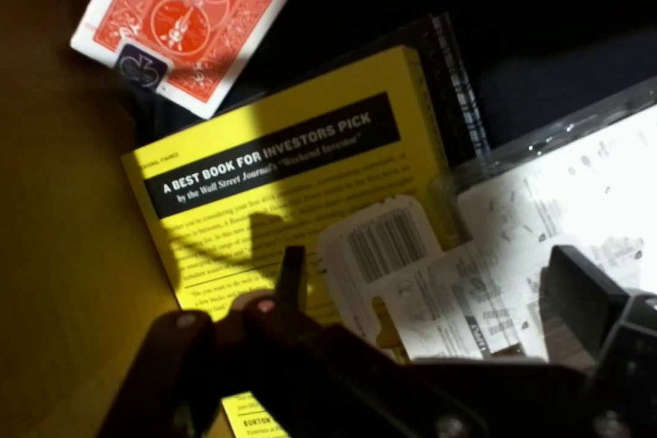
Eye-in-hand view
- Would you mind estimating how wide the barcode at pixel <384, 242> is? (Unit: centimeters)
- 2.9cm
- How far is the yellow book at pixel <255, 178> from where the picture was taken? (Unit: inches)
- 7.7in
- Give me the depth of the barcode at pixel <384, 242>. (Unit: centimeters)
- 18.6cm
